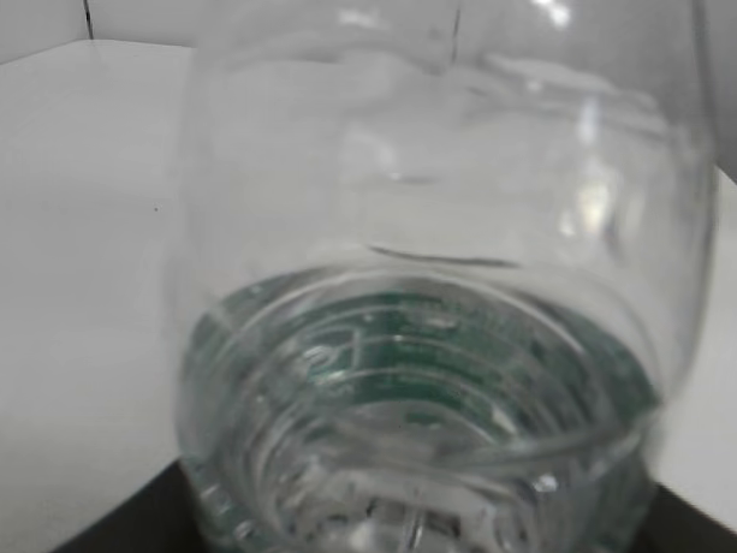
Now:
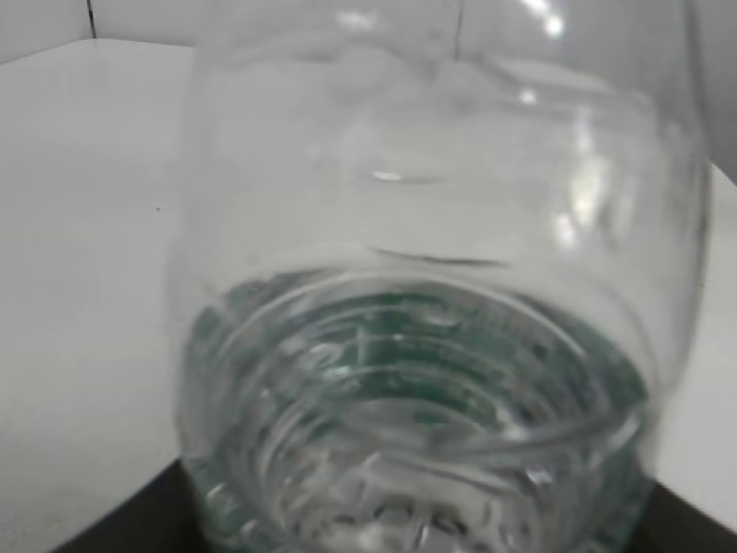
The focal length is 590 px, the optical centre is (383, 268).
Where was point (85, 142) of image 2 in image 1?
[83, 142]
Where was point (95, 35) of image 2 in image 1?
[92, 36]
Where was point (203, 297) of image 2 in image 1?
[201, 302]
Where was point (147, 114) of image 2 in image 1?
[145, 114]
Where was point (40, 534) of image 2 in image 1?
[38, 535]
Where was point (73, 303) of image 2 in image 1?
[71, 302]
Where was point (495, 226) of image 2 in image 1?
[496, 225]
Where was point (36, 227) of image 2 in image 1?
[34, 227]
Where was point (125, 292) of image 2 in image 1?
[124, 291]
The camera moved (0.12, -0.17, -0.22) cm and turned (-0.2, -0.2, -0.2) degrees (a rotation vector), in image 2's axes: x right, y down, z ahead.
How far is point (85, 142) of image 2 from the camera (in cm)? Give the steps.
Same point in image 1: (83, 142)
Lens distortion: small
Without the rotation = (83, 142) rotated by (0.2, 0.2, 0.2) degrees = (86, 139)
Parallax in y = 139 - 142 = -3 px, too small to triangulate
Depth ≈ 40.7 cm
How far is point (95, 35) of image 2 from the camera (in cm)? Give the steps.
Same point in image 1: (92, 36)
Lens distortion: small
Without the rotation = (92, 36) rotated by (0.2, 0.2, 0.2) degrees = (95, 33)
Parallax in y = 33 - 35 = -2 px, too small to triangulate
Depth ≈ 71.3 cm
